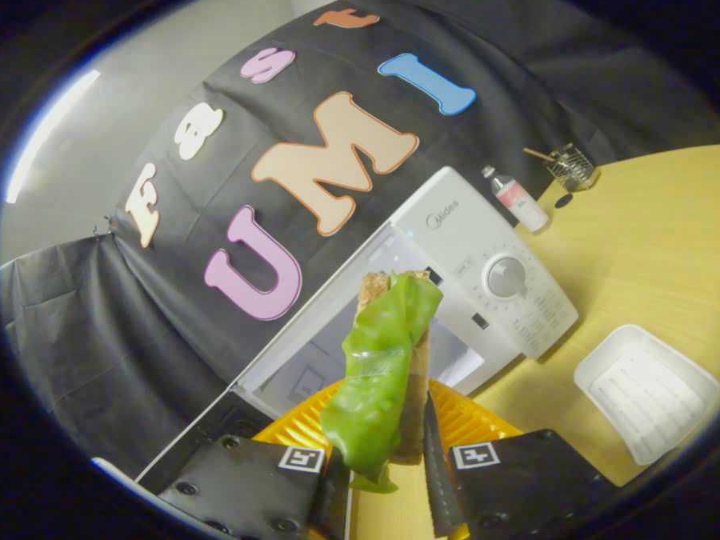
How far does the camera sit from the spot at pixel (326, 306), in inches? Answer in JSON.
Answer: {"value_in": 10.0}
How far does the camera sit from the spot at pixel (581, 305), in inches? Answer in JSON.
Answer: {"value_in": 8.8}
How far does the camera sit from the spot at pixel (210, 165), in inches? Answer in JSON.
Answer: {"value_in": 25.1}
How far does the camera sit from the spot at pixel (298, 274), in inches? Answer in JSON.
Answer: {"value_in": 25.9}
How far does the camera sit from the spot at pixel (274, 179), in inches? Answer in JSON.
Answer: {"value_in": 24.2}
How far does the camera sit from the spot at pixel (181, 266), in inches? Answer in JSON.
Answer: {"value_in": 28.3}
